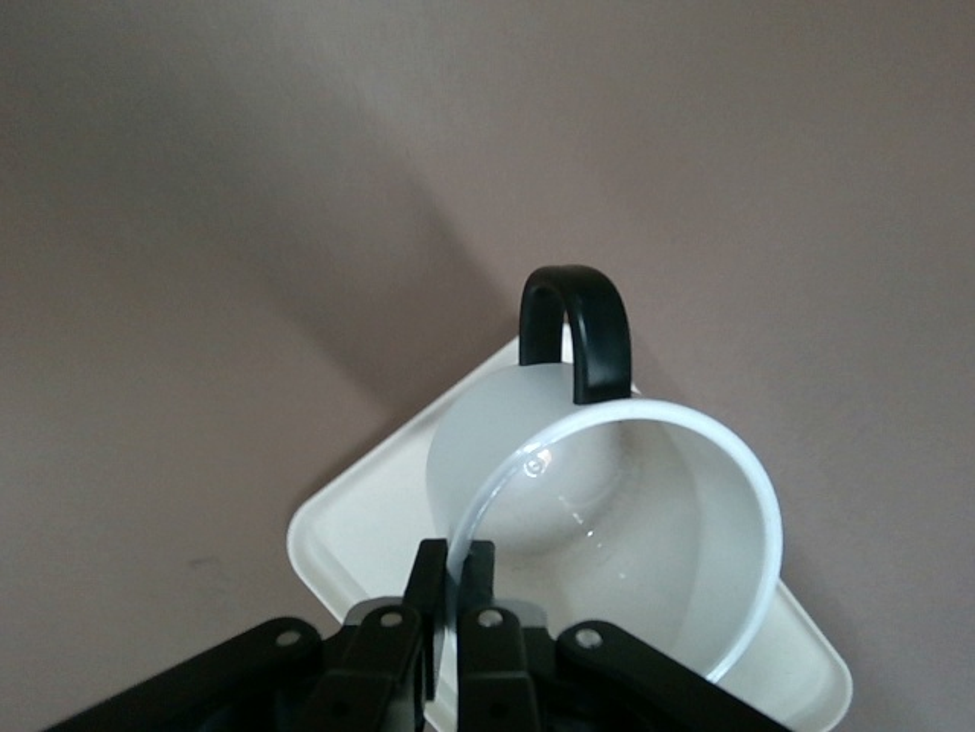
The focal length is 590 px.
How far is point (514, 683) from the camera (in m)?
0.092
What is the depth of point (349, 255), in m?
0.326
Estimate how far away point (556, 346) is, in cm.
19.5
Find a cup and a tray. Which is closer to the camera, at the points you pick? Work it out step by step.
Cup: at (628, 511), depth ~ 21.7 cm
Tray: at (357, 532), depth ~ 34.5 cm
Depths: 21.7 < 34.5
Answer: cup
